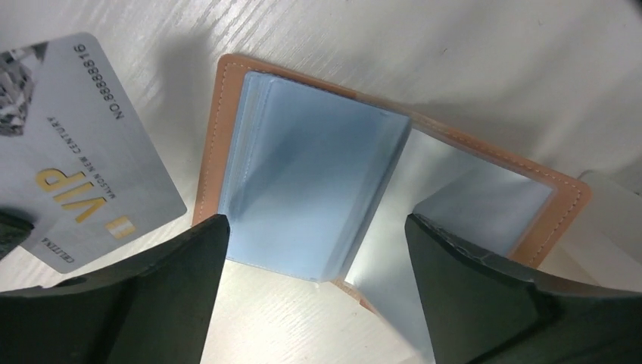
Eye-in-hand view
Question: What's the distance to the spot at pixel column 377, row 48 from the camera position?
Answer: 135 millimetres

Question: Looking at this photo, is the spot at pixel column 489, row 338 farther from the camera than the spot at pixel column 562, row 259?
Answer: no

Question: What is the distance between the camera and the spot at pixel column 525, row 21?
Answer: 129 millimetres

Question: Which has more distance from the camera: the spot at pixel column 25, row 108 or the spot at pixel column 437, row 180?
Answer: the spot at pixel column 437, row 180

